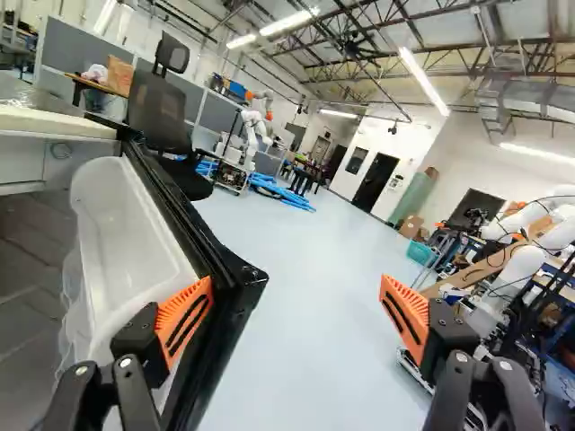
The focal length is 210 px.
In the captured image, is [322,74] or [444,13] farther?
[322,74]

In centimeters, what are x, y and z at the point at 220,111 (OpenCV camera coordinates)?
(-127.8, -189.8, 360.7)

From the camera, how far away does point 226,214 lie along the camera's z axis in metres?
2.386

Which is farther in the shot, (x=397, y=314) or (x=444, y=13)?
(x=444, y=13)

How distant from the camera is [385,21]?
4267 mm

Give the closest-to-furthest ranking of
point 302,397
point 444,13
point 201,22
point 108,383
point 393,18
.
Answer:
1. point 108,383
2. point 302,397
3. point 444,13
4. point 393,18
5. point 201,22

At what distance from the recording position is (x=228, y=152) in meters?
3.024

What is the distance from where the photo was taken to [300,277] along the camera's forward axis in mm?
1848

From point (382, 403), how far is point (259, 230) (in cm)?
177.2

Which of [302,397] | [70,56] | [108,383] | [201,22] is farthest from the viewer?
[201,22]

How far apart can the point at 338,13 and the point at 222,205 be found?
16.094ft

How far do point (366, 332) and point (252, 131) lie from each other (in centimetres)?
286.1

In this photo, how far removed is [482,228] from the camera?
1.290 m

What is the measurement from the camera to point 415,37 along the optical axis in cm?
440.0

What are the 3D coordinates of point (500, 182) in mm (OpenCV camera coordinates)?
(5465, -1108, 5631)

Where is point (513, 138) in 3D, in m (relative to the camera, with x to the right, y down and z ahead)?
(5.781, -2.277, 5.556)

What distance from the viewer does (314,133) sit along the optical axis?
8.206m

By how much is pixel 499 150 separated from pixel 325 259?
6.603 metres

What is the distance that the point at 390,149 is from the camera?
710.6 centimetres

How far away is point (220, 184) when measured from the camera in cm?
307.5

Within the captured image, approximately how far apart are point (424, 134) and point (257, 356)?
7535mm

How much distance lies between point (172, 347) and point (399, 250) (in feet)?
16.119

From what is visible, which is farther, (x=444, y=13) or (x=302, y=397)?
(x=444, y=13)
